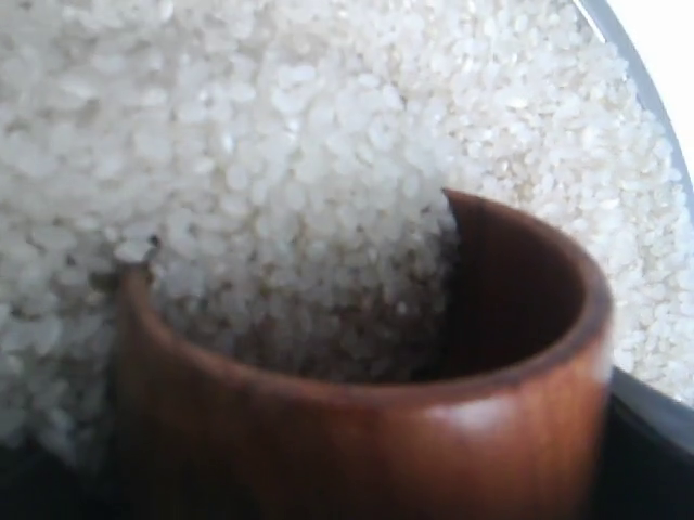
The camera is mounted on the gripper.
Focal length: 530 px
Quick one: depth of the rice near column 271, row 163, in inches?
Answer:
4
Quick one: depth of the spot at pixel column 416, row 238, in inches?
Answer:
4
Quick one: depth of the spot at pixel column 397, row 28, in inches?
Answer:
5
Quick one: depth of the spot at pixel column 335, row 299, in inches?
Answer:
4
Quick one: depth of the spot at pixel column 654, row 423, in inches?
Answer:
3
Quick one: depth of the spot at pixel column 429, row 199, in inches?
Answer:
4
